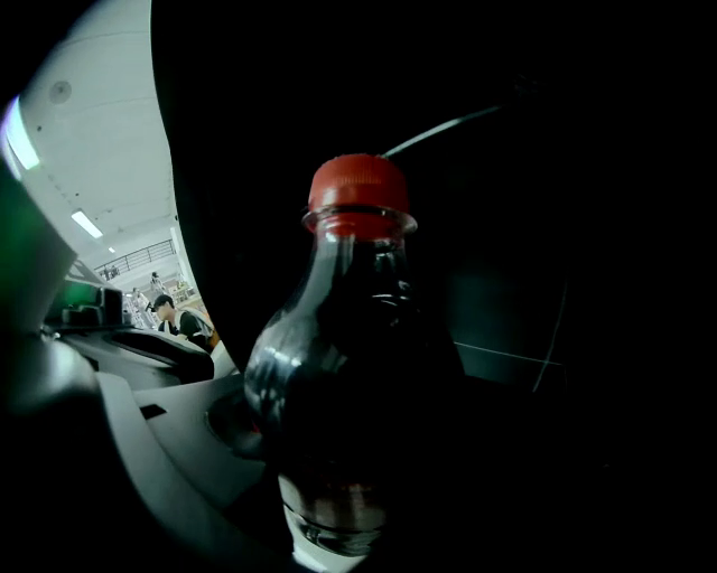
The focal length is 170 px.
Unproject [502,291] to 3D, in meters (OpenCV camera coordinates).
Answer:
(0.192, 0.007, 0.186)

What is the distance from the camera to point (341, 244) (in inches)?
3.36

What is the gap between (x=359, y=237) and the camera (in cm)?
8.5

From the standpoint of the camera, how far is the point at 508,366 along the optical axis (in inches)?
7.70

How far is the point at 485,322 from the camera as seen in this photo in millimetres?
211

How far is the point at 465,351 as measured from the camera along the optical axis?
241mm

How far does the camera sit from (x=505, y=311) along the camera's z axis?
0.189 meters

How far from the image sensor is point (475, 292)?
21.2cm

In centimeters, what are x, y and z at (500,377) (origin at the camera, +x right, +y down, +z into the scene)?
(22.7, 14.7, 20.5)

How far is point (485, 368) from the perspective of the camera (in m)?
0.219

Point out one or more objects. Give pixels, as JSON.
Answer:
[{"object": "dark cola bottle", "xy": [360, 335]}]
